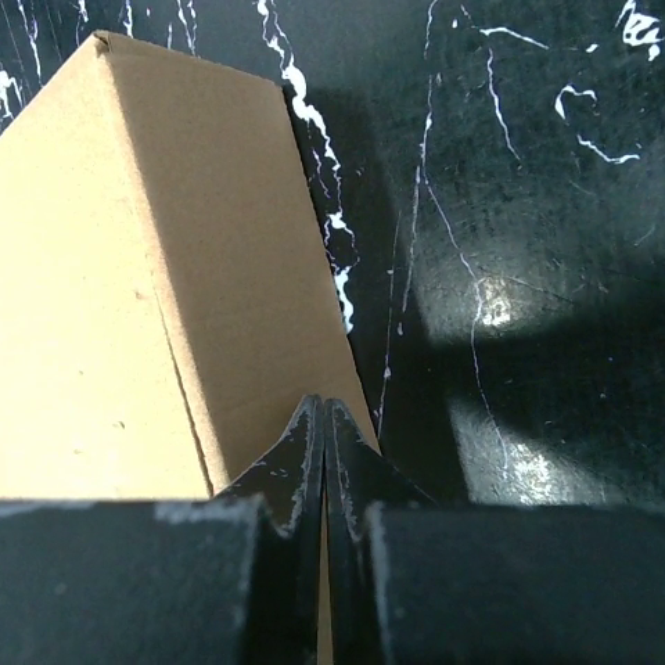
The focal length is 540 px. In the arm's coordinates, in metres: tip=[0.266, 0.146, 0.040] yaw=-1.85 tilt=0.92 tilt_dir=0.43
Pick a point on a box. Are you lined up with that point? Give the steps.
Box: at (89, 306)
Spot straight below the gripper: (381, 385)
Error right in the image ≈ -0.053 m
Error up in the image ≈ 0.028 m
Image right, in the arm's axes = (cos(yaw), sin(yaw)) = (cos(-1.85), sin(-1.85)) = (-0.276, -0.961)
Image up, in the arm's axes = (-sin(yaw), cos(yaw)) = (0.961, -0.276)
Move = error right · image right + error up · image up = -0.053 · (-0.276, -0.961) + 0.028 · (0.961, -0.276) = (0.042, 0.043) m
Target = tip + move = (0.266, 0.146) + (0.042, 0.043) = (0.308, 0.189) m
Length of the move = √(0.042² + 0.043²) = 0.060 m
Lined up (within 0.02 m)? 0.060 ≥ 0.02, so no
